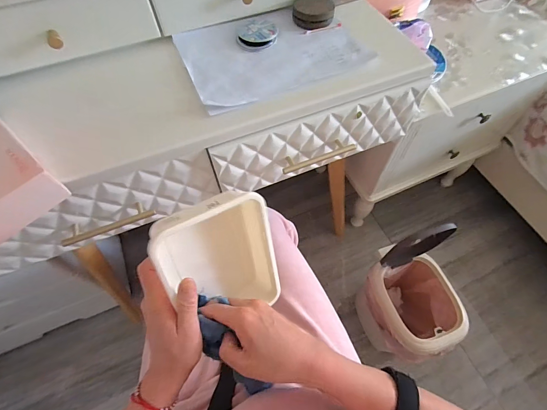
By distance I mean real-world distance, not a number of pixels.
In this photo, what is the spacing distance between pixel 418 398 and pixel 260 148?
37.0cm

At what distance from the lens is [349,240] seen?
1139mm

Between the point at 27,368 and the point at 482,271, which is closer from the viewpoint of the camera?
the point at 27,368

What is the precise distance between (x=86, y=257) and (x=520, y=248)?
135.1 cm

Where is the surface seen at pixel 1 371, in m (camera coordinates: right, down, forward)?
(-0.812, 0.498, 0.913)

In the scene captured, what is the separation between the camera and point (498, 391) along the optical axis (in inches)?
35.07

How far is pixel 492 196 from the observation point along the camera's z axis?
1.104m

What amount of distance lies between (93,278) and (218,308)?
0.598m

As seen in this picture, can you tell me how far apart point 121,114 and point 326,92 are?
1.194 feet

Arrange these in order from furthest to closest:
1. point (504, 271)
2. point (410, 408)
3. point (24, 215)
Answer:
point (504, 271) > point (24, 215) > point (410, 408)

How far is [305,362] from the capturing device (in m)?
0.295

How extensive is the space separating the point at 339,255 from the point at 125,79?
0.868m

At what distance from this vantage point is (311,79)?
0.471 metres

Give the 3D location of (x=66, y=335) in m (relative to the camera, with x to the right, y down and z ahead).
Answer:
(-0.676, 0.428, 0.997)

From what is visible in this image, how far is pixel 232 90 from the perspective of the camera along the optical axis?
45.6 centimetres

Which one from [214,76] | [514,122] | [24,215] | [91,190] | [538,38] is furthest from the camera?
[514,122]

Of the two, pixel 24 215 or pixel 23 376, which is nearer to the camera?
pixel 24 215

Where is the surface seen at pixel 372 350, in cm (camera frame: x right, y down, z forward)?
(31.5, 46.3, 94.8)

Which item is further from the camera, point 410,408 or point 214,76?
point 214,76

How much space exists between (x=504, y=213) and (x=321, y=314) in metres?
0.982

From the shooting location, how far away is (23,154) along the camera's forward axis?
0.335 meters

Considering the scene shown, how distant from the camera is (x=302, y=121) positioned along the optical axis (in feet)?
1.523

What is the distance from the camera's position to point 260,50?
1.691ft
